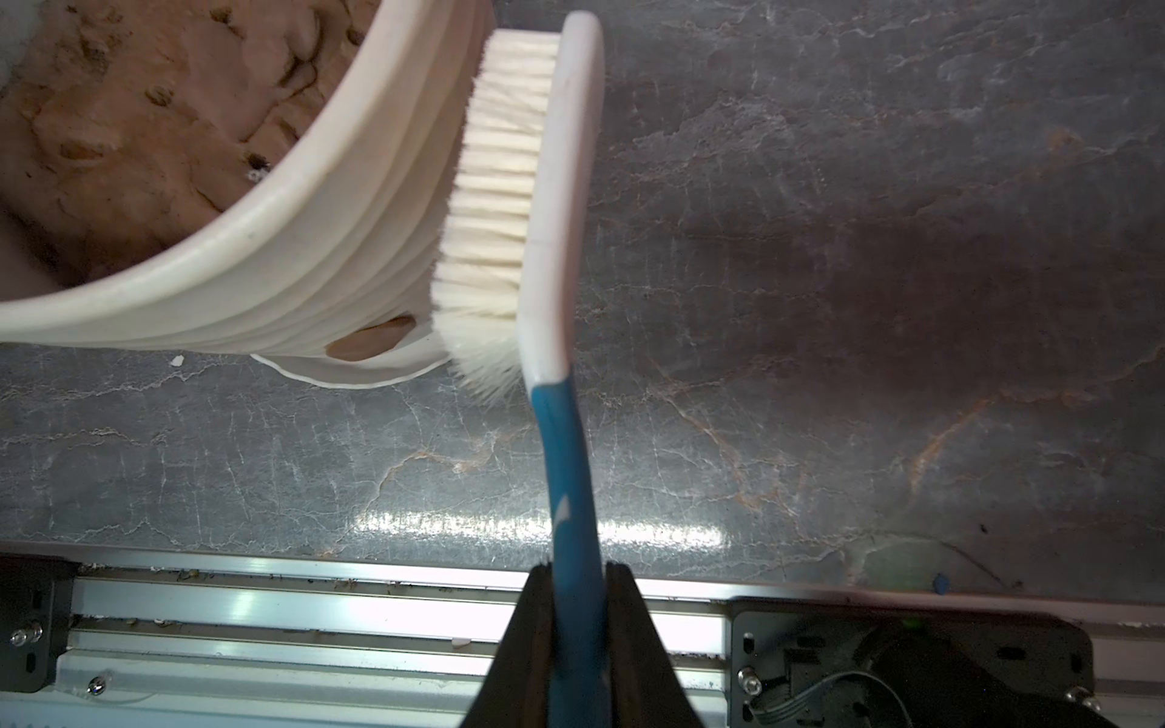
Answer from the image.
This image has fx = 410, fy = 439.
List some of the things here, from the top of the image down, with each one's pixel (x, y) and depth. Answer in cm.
white plastic flower pot: [340, 239]; 10.2 cm
metal rail: [229, 639]; 25.3 cm

